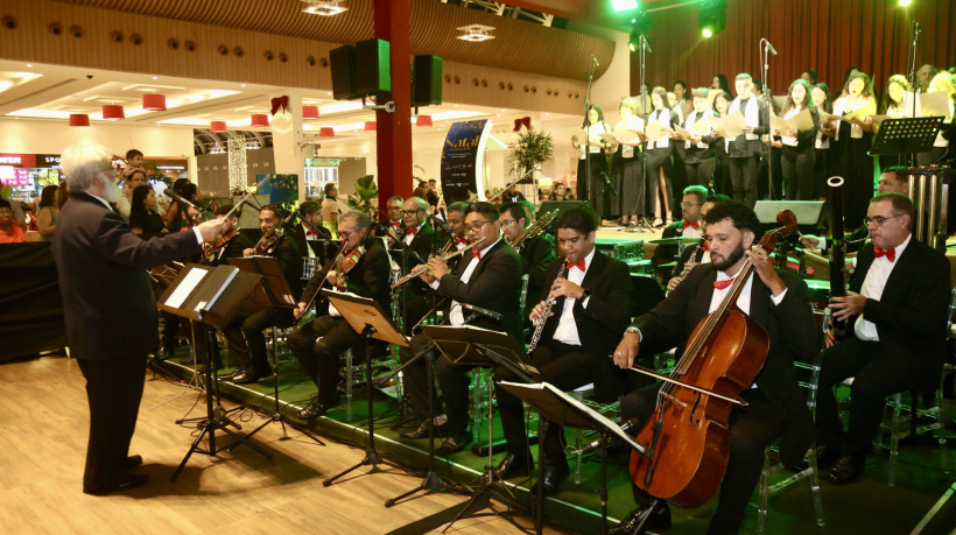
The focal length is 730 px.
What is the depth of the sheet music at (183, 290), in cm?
412.1
